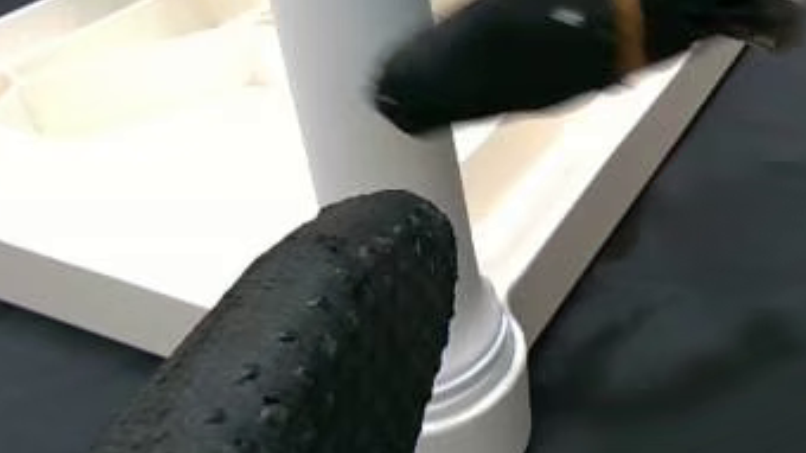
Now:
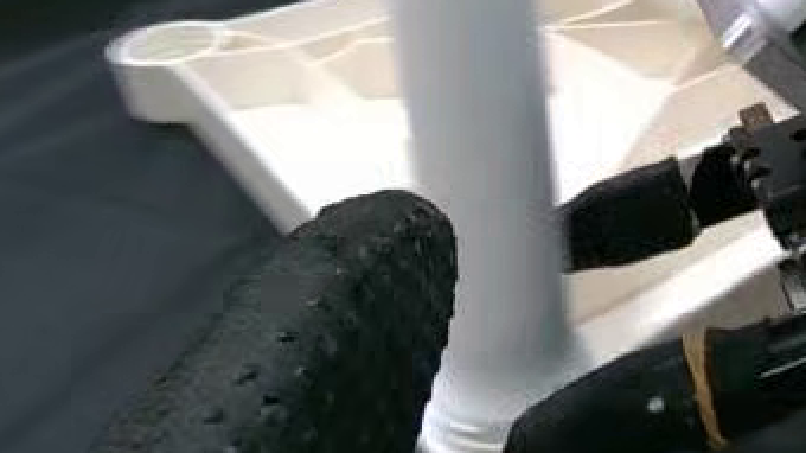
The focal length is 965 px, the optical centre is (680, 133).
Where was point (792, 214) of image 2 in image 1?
moved
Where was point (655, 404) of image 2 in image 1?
moved
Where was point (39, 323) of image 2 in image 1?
out of view
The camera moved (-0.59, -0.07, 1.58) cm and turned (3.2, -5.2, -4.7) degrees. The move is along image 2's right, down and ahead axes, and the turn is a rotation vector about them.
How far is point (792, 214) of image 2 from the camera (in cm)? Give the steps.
In image 1: it moved, so can't triangulate
Depth by eye ≈ 26.2 cm
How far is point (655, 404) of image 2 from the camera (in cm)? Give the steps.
In image 1: it moved, so can't triangulate
Depth by eye ≈ 24.3 cm
